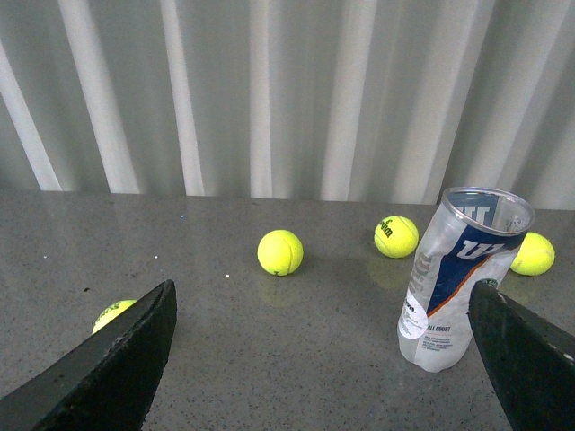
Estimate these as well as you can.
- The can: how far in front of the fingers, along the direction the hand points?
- 18.8 cm.
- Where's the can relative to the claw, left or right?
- Right.
